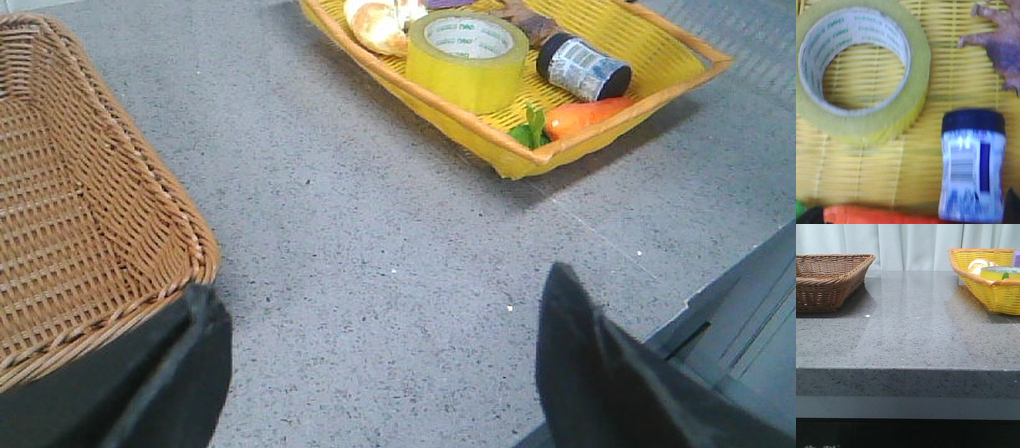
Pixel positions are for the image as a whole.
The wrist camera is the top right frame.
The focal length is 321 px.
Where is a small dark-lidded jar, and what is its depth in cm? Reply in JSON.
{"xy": [972, 167], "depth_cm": 22.4}
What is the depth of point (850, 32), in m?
0.266
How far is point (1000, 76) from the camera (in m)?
0.286
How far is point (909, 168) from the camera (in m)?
0.270
